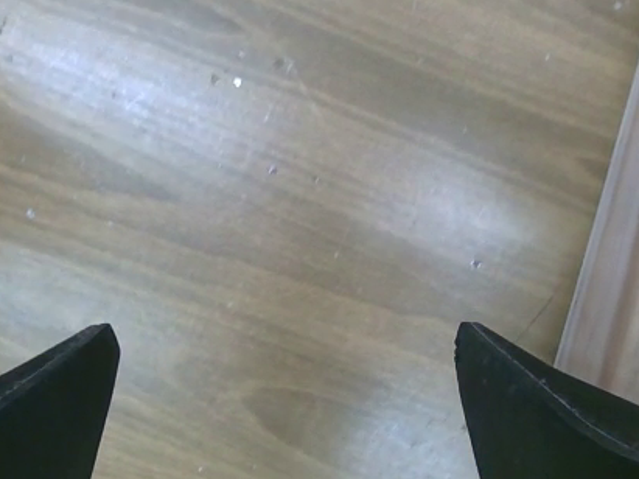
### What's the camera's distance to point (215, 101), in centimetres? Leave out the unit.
24.9

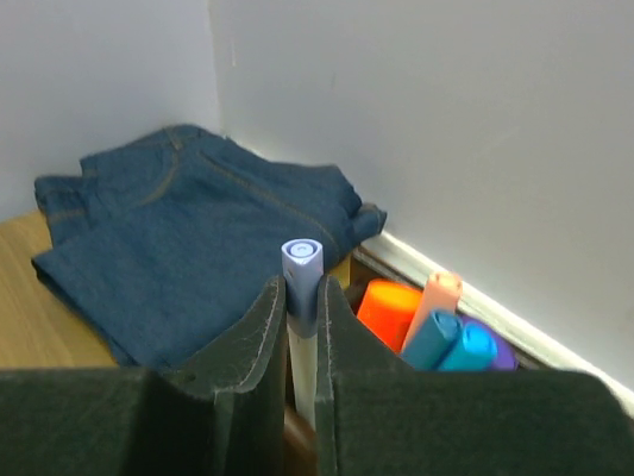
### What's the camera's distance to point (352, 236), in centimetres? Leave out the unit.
40.5

